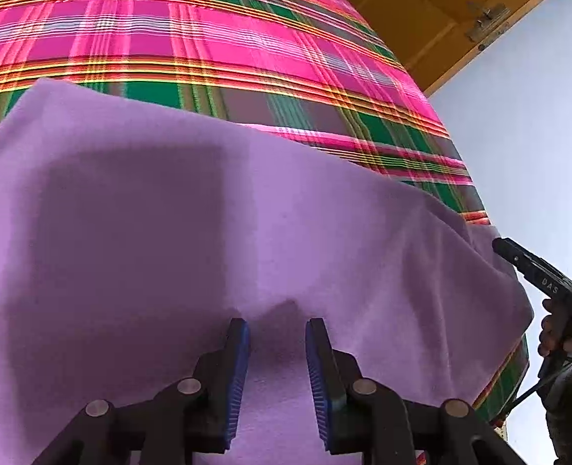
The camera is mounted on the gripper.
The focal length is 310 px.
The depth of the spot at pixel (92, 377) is eighty-five millimetres.
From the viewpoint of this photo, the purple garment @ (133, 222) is one hundred thirteen millimetres away.
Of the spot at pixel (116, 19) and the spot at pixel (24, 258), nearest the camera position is the spot at pixel (24, 258).
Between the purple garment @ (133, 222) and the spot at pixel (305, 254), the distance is eighty-two millimetres.
